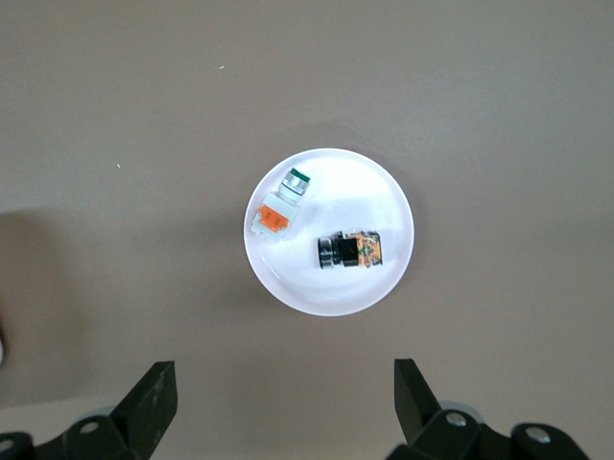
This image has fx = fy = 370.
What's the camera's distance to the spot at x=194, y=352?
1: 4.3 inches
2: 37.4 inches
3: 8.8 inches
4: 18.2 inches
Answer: 4: 18.2 inches
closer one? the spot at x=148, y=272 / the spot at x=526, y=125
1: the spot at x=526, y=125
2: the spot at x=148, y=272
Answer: 1: the spot at x=526, y=125
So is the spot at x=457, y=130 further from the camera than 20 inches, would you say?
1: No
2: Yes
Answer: 1: No
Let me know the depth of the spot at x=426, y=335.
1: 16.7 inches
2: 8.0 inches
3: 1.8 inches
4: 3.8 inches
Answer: 1: 16.7 inches
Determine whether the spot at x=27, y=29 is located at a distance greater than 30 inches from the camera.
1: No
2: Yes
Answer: 1: No
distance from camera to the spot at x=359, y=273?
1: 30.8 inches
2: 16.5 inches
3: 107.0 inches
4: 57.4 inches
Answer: 2: 16.5 inches
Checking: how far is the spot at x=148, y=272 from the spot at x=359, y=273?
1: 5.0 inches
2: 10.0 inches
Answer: 2: 10.0 inches
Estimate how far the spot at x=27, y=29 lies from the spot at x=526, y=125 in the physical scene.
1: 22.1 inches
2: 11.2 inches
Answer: 1: 22.1 inches
